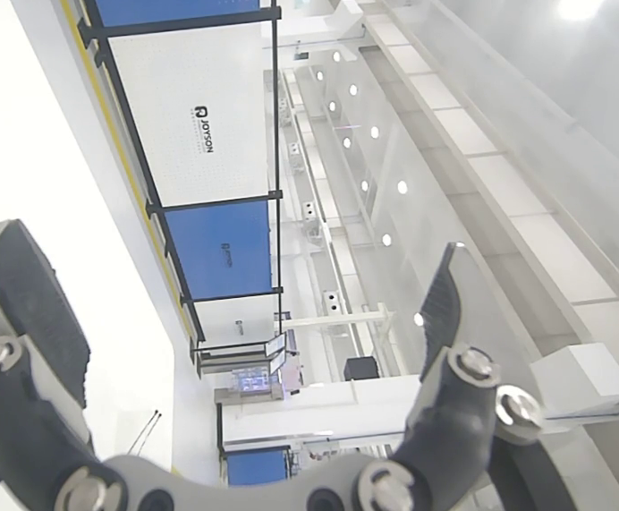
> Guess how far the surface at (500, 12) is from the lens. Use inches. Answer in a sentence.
From the lens, the surface at (500, 12) is about 179.5 inches away.
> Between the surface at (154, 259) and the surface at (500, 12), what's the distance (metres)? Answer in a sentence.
The surface at (154, 259) and the surface at (500, 12) sit about 4.607 metres from each other.
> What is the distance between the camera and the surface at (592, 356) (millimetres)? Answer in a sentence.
The surface at (592, 356) lies at roughly 3763 millimetres from the camera.
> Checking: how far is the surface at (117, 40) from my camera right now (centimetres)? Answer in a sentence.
From the viewpoint of this photo, the surface at (117, 40) is 161.2 centimetres away.
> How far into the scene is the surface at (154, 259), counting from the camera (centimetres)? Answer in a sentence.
From the lens, the surface at (154, 259) is about 252.6 centimetres away.
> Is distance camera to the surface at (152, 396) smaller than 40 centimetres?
No
